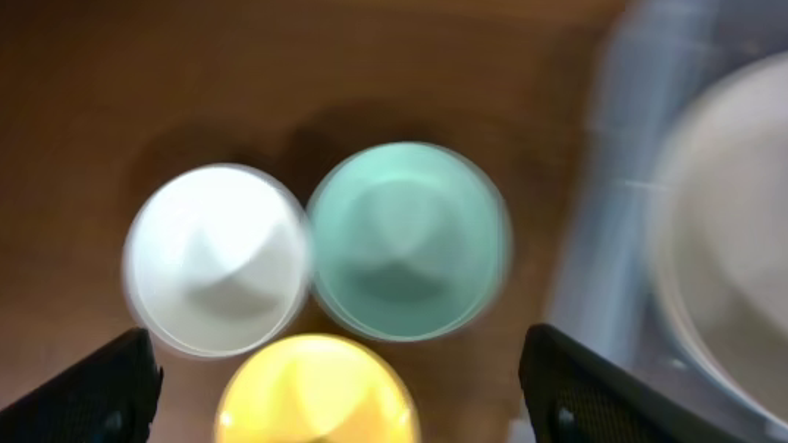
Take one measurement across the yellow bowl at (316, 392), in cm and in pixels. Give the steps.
Actual size ≈ 11.2 cm
Edges: (226, 390), (407, 390)
Size in the image = 407 - 226 = 181 px
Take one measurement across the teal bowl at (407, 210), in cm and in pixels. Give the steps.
Actual size ≈ 12.2 cm
Edges: (403, 142), (419, 339)
Size in the image = sqrt((419 - 403)^2 + (339 - 142)^2) = 198 px
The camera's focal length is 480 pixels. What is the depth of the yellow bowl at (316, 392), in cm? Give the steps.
Depth = focal length * actual size / size in the image = 480 * 11.2 / 181 = 29.7 cm
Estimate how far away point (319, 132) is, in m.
0.36
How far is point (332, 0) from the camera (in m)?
0.37
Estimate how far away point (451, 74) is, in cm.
35.2
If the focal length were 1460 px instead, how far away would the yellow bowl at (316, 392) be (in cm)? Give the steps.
Depth = focal length * actual size / size in the image = 1460 * 11.2 / 181 = 90.3 cm
